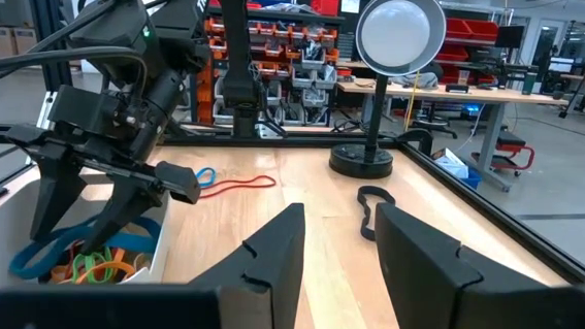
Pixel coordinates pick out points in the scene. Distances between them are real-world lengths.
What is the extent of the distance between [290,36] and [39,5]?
171.2 centimetres

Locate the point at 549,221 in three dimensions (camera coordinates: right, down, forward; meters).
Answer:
(1.657, 0.366, 2.089)

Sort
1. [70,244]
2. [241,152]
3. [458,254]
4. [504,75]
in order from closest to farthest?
1. [458,254]
2. [70,244]
3. [241,152]
4. [504,75]

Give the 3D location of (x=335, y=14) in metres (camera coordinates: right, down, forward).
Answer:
(0.275, -0.944, 2.086)

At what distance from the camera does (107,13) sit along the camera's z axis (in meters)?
0.31

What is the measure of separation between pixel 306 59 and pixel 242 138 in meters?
1.58

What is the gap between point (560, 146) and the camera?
3701 millimetres

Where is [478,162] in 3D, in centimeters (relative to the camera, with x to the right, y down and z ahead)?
(157.9, -1.8, 278.0)

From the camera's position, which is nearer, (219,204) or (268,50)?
(219,204)

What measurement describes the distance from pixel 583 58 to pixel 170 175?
5.86 metres

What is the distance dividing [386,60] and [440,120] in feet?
11.17

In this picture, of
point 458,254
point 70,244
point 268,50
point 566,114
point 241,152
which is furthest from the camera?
point 566,114

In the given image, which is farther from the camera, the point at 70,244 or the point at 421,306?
the point at 70,244

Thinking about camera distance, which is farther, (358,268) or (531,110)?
(531,110)

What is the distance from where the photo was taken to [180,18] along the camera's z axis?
0.40m

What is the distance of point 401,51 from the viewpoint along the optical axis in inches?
18.70

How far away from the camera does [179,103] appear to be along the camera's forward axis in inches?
15.75

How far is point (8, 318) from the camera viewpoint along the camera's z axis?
3.8 cm

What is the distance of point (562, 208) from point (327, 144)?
238.2 centimetres

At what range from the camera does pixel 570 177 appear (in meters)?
2.82

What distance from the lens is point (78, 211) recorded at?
1.212 feet

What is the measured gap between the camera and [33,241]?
34.2cm

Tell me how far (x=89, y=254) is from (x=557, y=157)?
13.811 ft
